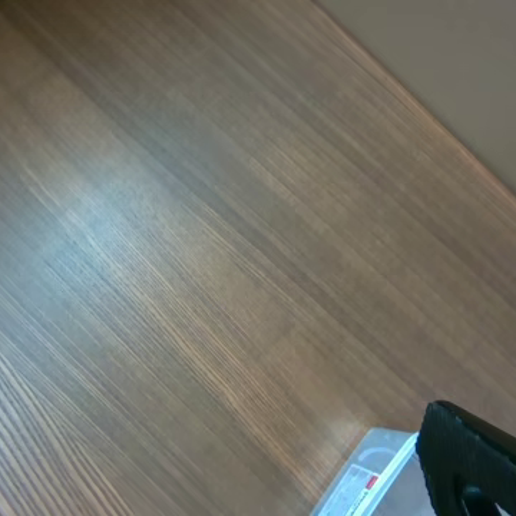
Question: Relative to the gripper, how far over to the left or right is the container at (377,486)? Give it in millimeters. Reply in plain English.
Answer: 129 millimetres right.

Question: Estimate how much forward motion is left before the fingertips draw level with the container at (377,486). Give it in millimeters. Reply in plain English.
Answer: Around 163 millimetres forward.

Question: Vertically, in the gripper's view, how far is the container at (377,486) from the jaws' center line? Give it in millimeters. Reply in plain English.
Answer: Moving 230 millimetres down aligns it.

